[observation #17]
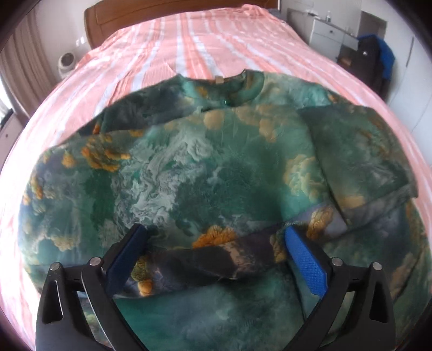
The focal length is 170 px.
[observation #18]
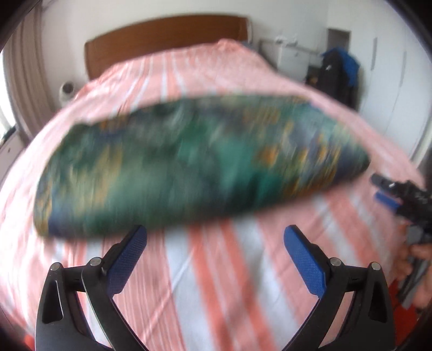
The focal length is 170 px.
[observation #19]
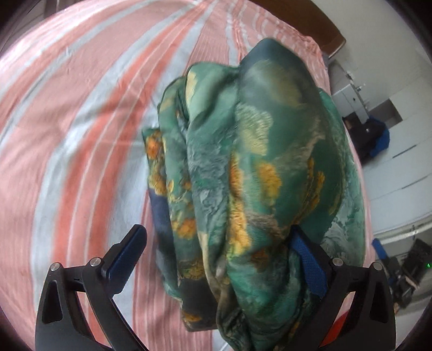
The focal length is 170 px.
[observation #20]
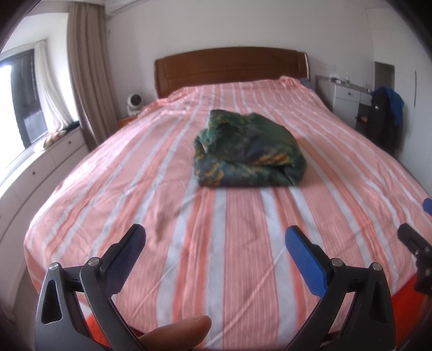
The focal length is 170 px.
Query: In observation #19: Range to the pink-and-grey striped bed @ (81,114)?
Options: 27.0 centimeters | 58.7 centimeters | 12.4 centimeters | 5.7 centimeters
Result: 12.4 centimeters
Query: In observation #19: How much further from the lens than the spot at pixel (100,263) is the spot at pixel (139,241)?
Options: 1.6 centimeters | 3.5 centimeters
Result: 3.5 centimeters
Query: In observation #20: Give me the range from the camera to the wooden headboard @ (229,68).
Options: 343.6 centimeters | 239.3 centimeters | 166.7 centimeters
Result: 166.7 centimeters
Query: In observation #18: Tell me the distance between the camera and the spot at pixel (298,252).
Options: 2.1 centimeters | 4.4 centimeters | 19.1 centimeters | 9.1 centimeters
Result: 9.1 centimeters
